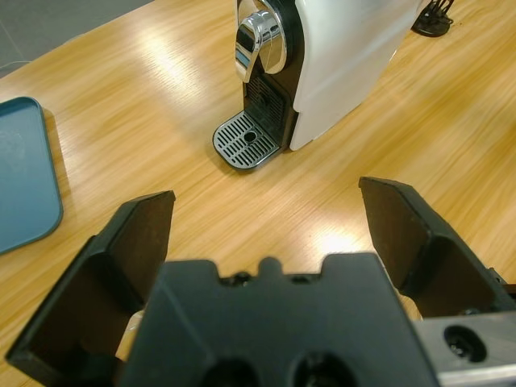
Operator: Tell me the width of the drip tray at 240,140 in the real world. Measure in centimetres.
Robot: ~8.3 cm.
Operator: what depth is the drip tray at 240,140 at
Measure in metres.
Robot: ~0.351 m.
